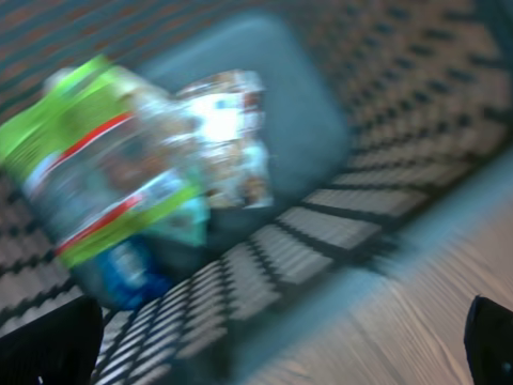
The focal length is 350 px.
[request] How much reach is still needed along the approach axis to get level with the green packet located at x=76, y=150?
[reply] Something like 0.252 m.
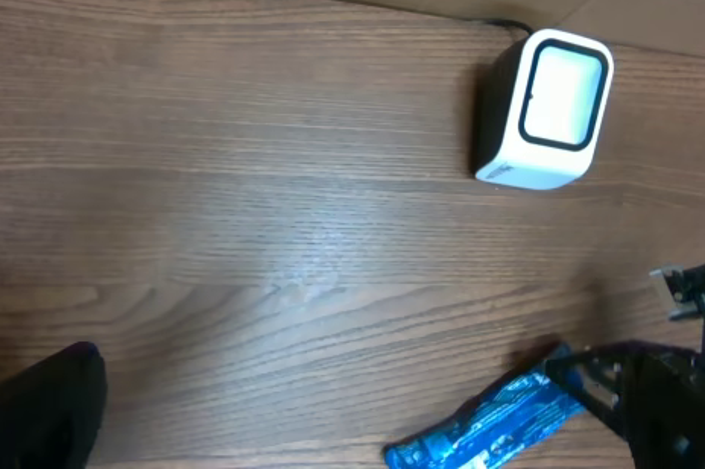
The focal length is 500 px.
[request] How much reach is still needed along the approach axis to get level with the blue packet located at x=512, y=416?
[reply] Something like 0.221 m.
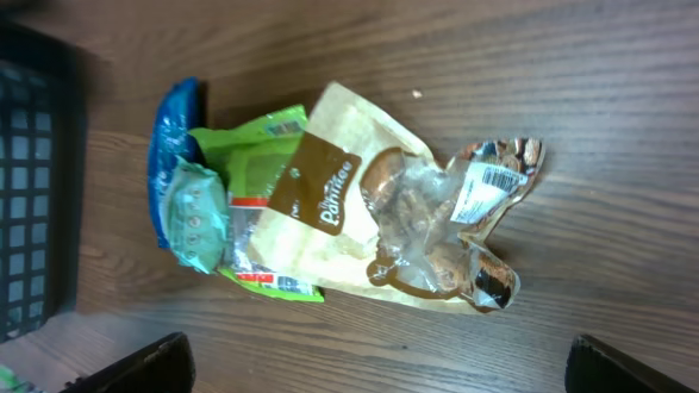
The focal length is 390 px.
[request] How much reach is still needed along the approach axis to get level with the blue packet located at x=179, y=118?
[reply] Something like 0.329 m.
